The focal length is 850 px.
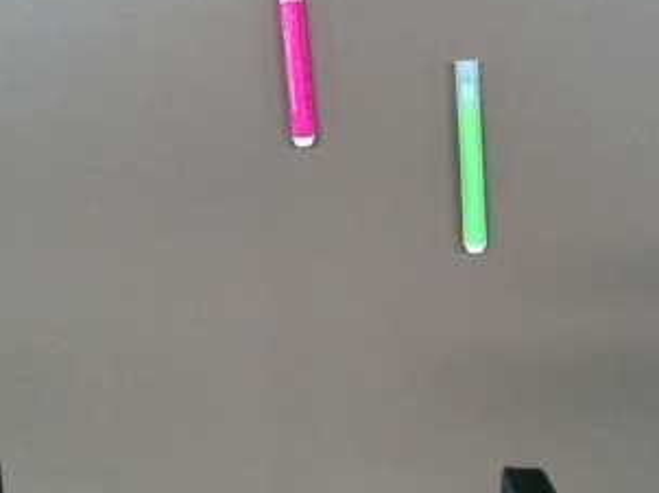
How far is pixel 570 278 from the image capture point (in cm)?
60.1

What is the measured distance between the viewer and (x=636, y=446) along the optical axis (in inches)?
24.71

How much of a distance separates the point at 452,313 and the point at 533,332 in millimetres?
59

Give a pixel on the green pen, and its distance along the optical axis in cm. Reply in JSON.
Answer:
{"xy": [468, 155], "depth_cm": 57.9}

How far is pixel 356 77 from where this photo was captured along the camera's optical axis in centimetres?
57.4

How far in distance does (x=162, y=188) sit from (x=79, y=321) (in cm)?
11.7

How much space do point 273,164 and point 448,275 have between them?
0.479ft

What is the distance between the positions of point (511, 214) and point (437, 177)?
5.8cm

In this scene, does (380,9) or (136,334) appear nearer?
(380,9)

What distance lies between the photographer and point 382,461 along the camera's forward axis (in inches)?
24.98

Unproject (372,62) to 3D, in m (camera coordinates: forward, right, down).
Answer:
(0.571, 0.029, -0.127)

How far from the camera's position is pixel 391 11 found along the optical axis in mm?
563

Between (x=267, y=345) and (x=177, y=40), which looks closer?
(x=177, y=40)

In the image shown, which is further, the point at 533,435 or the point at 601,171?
the point at 533,435

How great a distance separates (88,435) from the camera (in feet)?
2.083

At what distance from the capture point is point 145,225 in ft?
1.966

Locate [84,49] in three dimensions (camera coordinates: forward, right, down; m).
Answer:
(0.573, -0.170, -0.137)

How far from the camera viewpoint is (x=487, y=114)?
1.893ft
